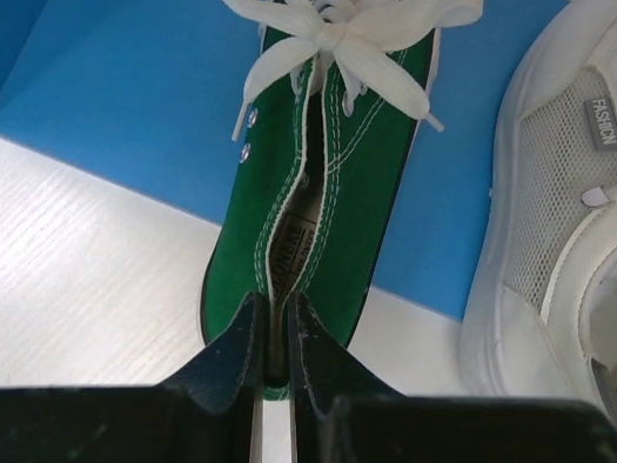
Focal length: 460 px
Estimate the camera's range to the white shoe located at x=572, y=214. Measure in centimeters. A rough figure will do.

19 centimeters.

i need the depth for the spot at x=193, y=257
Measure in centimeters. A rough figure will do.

25 centimeters.

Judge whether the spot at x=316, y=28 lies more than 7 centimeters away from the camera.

Yes.

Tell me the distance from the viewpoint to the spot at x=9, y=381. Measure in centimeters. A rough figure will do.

23 centimeters.

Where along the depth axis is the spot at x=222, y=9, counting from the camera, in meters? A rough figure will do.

0.26 meters.

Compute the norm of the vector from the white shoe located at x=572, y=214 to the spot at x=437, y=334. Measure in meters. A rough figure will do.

0.09 meters.

